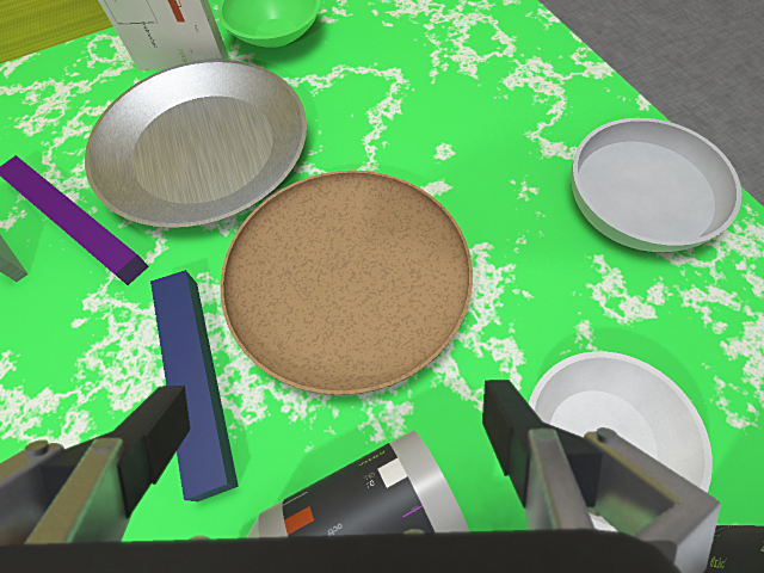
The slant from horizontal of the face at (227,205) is 26 deg.
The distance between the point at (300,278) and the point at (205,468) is 13.6 centimetres.
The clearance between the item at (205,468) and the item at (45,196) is 2.6 centimetres.
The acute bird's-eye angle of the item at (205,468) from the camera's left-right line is 70 deg.
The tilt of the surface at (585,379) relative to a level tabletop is 53 deg.
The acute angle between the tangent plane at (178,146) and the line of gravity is 90 deg.
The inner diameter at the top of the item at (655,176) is 10.9 centimetres.
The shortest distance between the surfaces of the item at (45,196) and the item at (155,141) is 1.3 centimetres.
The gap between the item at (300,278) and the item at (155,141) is 0.4 centimetres.
